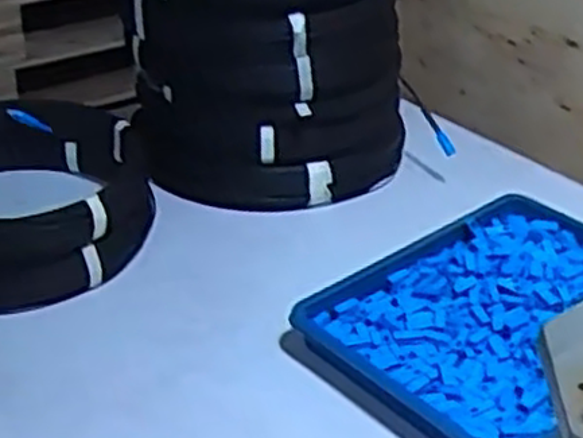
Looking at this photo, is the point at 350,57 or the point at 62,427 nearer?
the point at 62,427

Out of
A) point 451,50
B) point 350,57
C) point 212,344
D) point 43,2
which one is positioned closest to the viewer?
point 212,344

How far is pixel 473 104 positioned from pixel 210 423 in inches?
27.26

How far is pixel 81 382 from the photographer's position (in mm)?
754

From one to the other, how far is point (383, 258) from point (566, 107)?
44.6 centimetres

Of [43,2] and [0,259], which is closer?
[0,259]

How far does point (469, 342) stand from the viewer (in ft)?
2.626

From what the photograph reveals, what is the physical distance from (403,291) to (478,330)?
2.98 inches

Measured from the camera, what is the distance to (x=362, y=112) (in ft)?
3.173

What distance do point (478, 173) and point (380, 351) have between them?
0.366 m

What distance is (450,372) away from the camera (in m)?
0.772

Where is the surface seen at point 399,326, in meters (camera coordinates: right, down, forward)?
(0.092, 0.092, 0.809)

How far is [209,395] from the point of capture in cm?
74.7

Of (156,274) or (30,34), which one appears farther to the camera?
(30,34)

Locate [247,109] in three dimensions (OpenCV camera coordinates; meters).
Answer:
(-0.044, -0.109, 0.939)

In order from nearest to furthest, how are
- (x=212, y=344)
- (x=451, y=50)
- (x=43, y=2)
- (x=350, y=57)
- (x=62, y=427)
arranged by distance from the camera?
(x=62, y=427) → (x=212, y=344) → (x=350, y=57) → (x=451, y=50) → (x=43, y=2)

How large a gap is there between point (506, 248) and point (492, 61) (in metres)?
0.427

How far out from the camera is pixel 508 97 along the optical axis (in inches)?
48.03

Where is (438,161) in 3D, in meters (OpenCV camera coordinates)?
(0.163, -0.065, 1.055)

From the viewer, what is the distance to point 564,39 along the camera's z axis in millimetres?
1121

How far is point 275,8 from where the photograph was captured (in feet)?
2.839

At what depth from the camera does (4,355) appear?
775 millimetres

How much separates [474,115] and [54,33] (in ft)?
2.457
